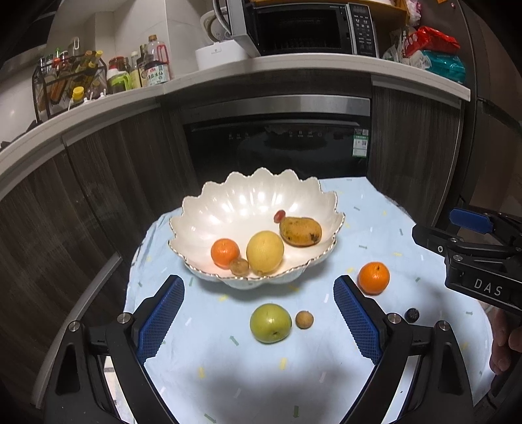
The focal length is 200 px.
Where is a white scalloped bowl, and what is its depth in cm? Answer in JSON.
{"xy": [238, 208], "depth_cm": 41.4}
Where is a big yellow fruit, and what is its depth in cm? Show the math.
Position in the image: (265, 248)
Opposite edges: (247, 259), (283, 245)
Span in the image = √((283 - 247)² + (259 - 245)²) = 39 px
Physical span ≈ 5.4 cm
Depth = focal length × physical span / span in the image = 200 × 5.4 / 39 = 27.7 cm
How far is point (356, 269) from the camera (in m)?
0.28
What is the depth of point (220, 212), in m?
0.40
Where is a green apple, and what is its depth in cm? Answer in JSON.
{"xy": [270, 321], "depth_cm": 19.6}
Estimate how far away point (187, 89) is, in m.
0.50
